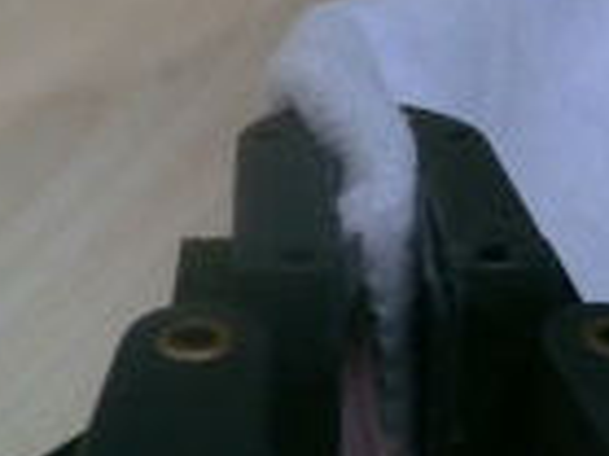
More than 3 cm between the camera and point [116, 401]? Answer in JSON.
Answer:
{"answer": true}
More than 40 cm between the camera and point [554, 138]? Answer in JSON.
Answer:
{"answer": false}
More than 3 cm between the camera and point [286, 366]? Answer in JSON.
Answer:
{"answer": true}
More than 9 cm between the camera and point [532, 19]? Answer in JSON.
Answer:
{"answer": true}
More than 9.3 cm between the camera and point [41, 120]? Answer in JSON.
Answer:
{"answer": true}
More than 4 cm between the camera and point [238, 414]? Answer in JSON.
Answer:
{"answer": true}
